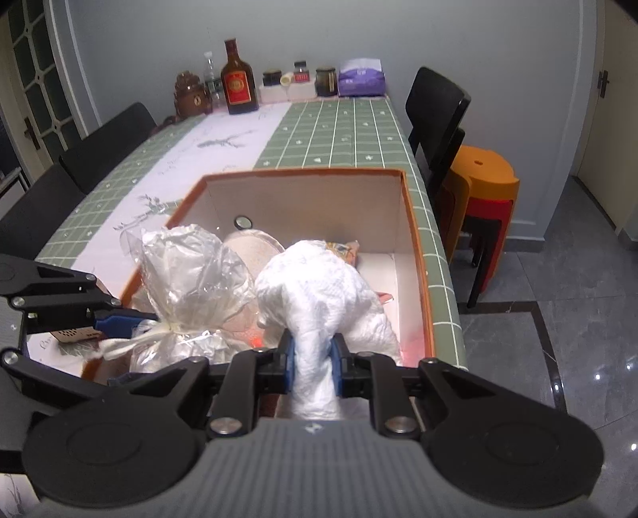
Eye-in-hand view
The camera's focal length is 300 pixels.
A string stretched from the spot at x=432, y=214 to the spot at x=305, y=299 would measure 322 millimetres.
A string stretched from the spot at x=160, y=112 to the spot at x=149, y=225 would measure 851 millimetres.
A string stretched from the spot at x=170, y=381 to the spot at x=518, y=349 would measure 1264 millimetres.
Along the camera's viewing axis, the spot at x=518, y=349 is 960 millimetres out.
